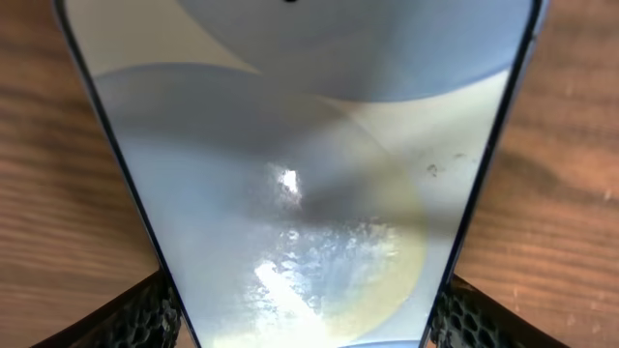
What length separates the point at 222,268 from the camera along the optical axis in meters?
0.079

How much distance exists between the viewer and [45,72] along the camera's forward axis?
0.206 ft

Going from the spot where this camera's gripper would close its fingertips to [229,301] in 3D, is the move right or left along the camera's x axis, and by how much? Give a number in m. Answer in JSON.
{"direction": "left", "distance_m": 0.021}

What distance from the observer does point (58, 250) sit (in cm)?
9.1

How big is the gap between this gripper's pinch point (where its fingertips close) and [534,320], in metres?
0.087

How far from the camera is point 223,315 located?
0.293 ft

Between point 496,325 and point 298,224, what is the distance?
4.6 cm

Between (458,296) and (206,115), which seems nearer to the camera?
(206,115)

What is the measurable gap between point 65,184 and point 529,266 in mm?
134

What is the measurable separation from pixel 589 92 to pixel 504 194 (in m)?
0.029

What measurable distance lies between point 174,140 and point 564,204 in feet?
0.323

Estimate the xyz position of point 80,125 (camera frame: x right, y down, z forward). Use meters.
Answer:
(-0.051, -0.011, 0.069)

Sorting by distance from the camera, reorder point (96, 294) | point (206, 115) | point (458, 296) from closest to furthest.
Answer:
point (206, 115)
point (458, 296)
point (96, 294)

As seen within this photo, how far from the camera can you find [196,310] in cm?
9.0

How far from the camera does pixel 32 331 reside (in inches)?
4.46

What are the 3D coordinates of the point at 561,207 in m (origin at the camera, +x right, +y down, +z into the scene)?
(0.068, 0.009, 0.084)

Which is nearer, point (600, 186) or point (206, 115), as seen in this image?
point (206, 115)

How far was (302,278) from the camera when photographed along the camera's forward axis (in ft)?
0.263

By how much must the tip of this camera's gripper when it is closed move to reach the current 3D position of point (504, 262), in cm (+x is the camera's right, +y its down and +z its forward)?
(6.1, -0.7, 0.1)

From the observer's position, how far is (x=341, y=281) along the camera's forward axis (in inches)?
3.17

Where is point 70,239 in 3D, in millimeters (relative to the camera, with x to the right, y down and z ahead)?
(-68, 18, 89)

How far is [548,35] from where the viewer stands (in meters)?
0.061

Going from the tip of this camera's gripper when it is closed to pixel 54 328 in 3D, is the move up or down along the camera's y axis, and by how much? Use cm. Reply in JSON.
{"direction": "down", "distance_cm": 2.2}

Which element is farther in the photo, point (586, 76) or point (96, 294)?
point (96, 294)

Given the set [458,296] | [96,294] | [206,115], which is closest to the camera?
[206,115]

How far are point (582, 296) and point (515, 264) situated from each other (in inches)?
1.32
